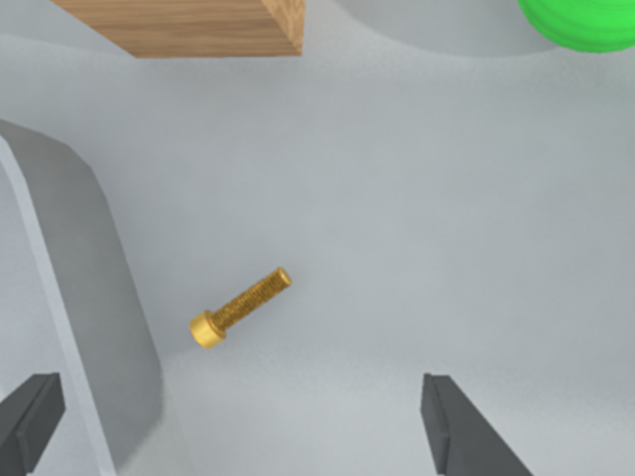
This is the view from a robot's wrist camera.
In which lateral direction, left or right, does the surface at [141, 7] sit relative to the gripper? left
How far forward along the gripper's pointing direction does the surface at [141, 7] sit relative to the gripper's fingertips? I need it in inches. 2.0 inches
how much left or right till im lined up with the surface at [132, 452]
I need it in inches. 1.1 inches to the left
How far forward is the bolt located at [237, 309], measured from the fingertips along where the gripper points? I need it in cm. 4.2 centimeters
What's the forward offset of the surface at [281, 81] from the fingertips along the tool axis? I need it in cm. 7.3 centimeters
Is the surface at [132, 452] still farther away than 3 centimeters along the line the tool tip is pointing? no
